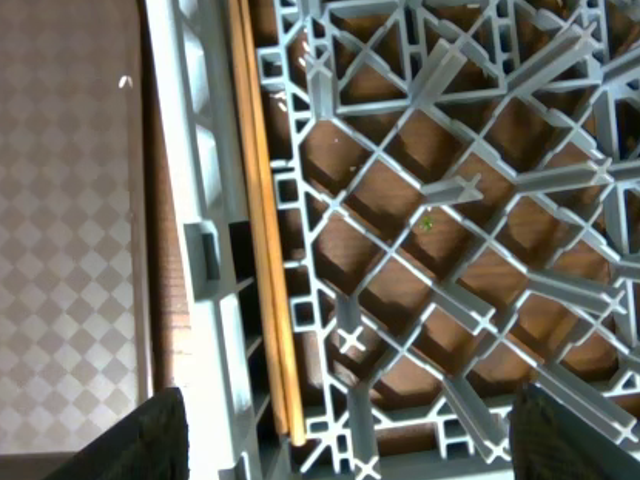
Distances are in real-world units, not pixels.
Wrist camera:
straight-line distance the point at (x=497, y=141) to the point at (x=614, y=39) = 85 mm
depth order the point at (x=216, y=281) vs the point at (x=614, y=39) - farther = the point at (x=614, y=39)
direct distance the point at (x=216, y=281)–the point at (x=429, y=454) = 167 mm
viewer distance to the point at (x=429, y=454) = 281 mm
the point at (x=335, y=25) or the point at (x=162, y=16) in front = the point at (x=162, y=16)
